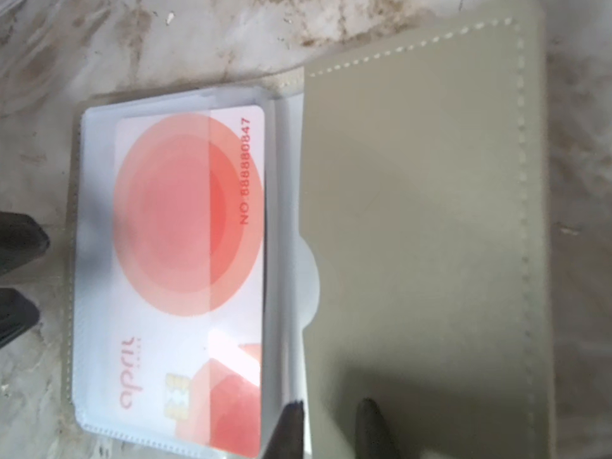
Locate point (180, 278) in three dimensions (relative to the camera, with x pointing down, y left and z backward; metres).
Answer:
(0.012, 0.035, -0.125)

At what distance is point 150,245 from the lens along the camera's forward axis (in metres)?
0.131

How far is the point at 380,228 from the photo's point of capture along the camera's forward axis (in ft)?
0.305

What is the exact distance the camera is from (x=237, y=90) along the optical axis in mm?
122

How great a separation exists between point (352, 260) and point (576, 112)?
5.8 centimetres

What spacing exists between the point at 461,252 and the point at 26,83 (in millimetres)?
187

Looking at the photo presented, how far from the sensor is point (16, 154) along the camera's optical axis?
7.25 inches

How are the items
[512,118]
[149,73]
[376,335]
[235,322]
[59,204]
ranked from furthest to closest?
[59,204] → [149,73] → [235,322] → [376,335] → [512,118]

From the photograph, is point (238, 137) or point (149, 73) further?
point (149, 73)

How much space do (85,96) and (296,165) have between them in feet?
0.329

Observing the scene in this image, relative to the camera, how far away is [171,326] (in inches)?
5.02

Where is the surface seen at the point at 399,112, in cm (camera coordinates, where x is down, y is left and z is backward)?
(-2.4, -2.0, -8.9)

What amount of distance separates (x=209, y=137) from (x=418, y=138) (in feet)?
0.195

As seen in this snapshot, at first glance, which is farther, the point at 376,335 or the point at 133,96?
the point at 133,96

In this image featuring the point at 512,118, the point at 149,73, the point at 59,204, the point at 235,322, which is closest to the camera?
the point at 512,118

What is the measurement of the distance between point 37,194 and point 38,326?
1.93 inches

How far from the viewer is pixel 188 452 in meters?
0.129

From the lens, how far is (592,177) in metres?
0.087

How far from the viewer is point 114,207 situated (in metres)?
0.139

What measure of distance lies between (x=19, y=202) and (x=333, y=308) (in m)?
0.151

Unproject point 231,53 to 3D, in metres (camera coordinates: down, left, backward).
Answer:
(-0.052, 0.023, -0.130)

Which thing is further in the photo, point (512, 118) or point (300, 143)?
point (300, 143)

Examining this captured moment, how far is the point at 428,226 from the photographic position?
85 mm
